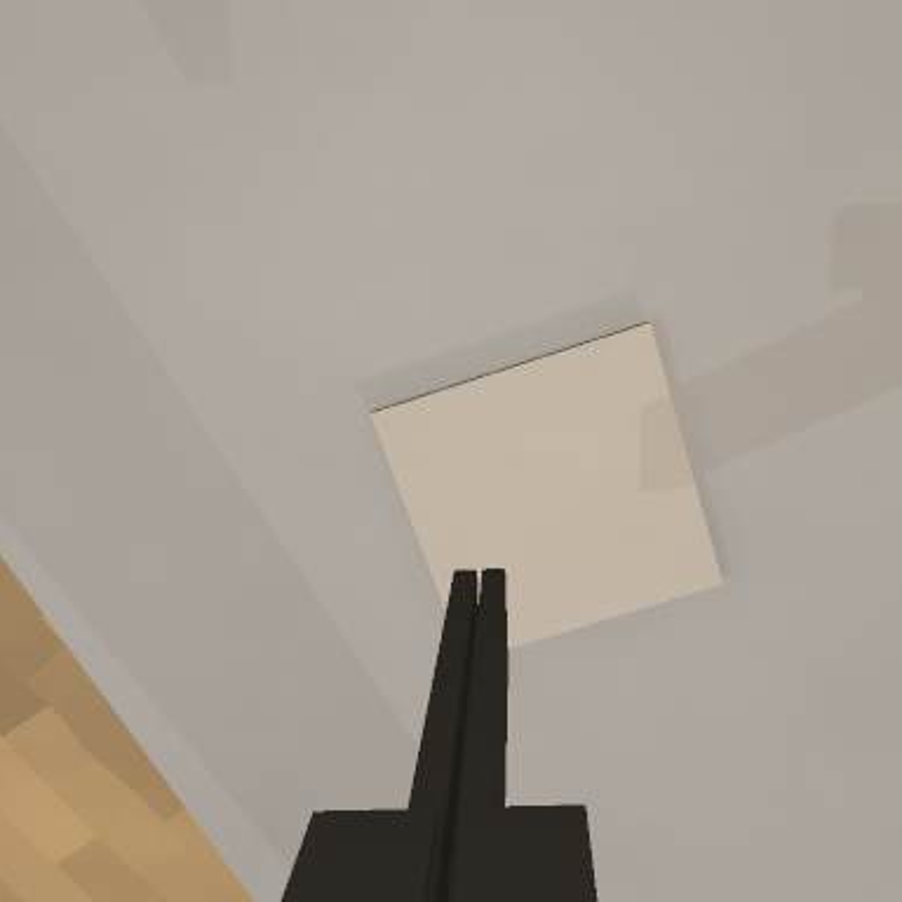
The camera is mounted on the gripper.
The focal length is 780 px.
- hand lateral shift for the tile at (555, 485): Right by 1.9 cm
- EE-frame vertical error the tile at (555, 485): Up by 1.3 cm
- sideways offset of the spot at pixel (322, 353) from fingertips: Left by 4.6 cm
